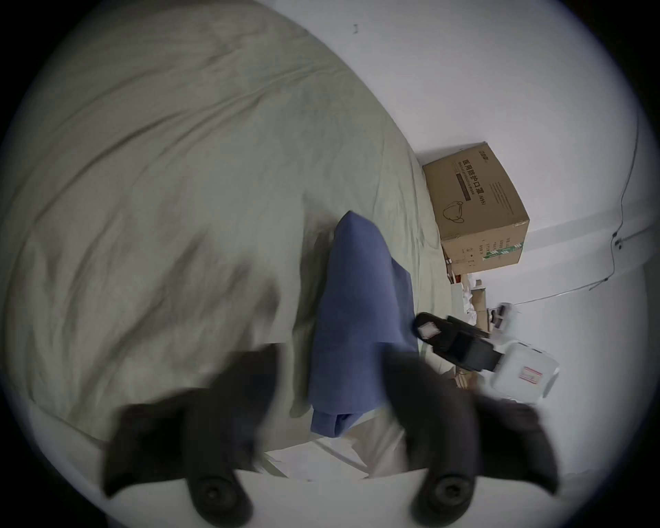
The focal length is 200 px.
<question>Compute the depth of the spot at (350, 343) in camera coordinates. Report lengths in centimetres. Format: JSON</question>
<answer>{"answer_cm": 14.1}</answer>
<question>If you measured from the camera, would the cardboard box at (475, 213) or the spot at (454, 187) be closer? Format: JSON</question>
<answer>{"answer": "cardboard box at (475, 213)"}</answer>
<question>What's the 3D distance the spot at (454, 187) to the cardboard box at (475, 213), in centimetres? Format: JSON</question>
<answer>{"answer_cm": 21.9}</answer>
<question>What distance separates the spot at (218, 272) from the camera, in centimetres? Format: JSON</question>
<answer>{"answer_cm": 11.9}</answer>
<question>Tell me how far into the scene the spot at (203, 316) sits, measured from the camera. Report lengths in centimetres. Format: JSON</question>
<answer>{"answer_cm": 10.5}</answer>
